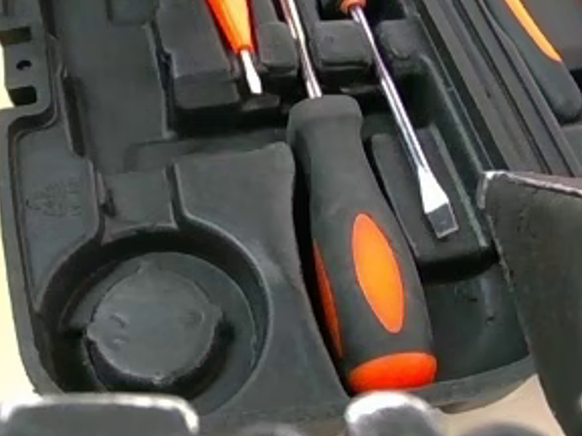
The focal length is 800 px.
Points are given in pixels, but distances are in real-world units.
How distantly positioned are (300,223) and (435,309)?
4.3cm

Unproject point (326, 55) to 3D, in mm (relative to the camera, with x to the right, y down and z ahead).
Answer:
(11, -52, 253)

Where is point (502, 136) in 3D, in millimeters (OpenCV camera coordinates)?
(59, -23, 234)

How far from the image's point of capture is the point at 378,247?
21.3 cm

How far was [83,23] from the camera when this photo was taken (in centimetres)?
28.1

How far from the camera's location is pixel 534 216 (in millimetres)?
93

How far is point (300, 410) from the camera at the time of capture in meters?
0.189

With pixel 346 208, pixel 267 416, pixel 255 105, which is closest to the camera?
pixel 267 416

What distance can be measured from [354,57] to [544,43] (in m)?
0.059

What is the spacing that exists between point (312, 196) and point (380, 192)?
0.064ft

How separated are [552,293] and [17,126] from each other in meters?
0.177

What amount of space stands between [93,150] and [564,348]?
0.617ft

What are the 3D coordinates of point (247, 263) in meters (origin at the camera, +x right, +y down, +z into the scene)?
(-0.012, 0.012, 0.212)

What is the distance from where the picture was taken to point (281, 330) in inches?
7.94

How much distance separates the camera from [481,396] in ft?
0.628

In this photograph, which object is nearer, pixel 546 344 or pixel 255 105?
pixel 546 344

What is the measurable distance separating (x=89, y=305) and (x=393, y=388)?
3.17 inches

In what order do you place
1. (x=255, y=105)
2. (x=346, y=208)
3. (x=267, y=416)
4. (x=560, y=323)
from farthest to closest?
(x=255, y=105) → (x=346, y=208) → (x=267, y=416) → (x=560, y=323)

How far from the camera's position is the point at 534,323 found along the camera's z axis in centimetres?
9.6

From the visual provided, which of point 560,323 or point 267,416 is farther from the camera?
point 267,416

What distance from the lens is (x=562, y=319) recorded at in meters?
0.089

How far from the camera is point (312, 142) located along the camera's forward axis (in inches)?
9.13

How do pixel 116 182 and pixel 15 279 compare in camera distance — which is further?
pixel 116 182
